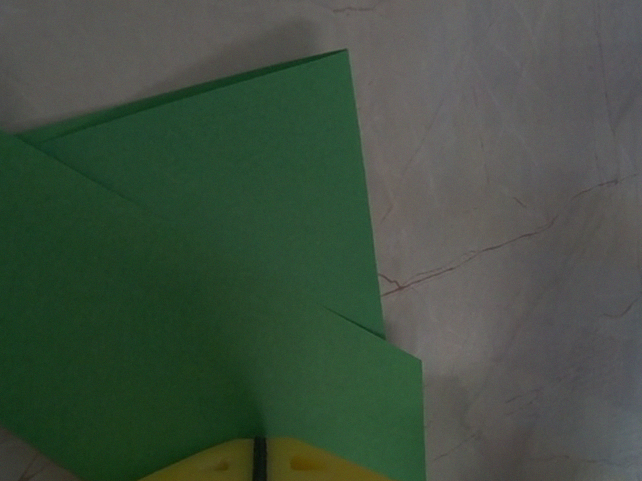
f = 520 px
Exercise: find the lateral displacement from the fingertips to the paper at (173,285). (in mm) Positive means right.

-13

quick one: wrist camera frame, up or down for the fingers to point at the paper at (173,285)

up

